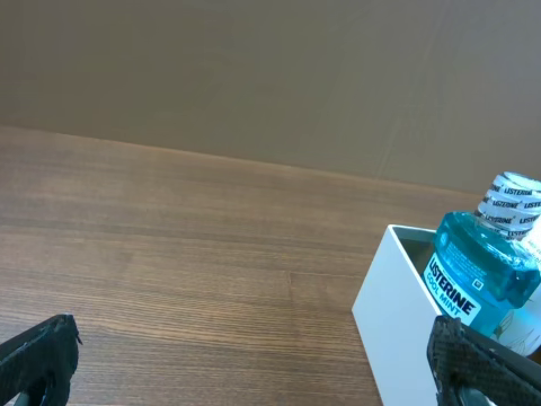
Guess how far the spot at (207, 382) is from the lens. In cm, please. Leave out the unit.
26.4
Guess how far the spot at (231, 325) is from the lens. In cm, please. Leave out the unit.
31.4
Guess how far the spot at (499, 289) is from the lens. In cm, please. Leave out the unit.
23.6
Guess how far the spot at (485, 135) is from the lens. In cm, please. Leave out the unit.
62.8
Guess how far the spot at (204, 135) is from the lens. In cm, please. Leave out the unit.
59.6
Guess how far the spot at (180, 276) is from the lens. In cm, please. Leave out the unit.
35.2
